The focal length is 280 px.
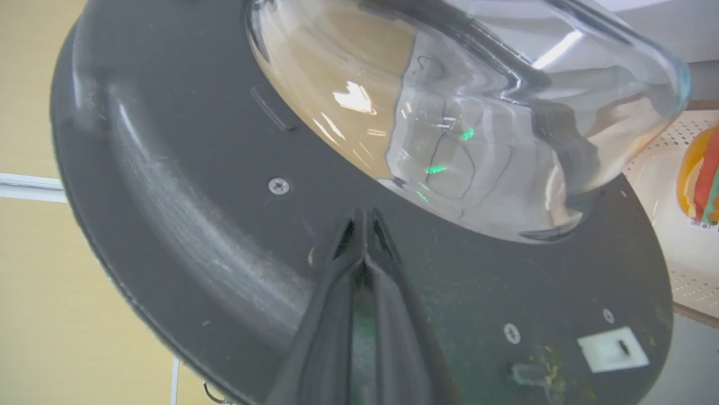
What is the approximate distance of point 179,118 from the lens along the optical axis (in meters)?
0.139

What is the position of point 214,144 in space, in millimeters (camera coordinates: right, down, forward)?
(-72, -27, 139)

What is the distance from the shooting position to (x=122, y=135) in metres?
0.126

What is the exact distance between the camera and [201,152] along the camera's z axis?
13.4cm

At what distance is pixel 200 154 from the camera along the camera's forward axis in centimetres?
13.3

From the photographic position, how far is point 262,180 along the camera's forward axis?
0.453 ft

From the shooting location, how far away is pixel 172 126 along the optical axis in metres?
0.135

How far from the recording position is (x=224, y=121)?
14.8 cm

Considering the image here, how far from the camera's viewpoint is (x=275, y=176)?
14.2cm

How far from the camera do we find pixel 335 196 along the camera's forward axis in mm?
147

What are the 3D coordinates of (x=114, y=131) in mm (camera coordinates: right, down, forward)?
(-114, -31, 127)
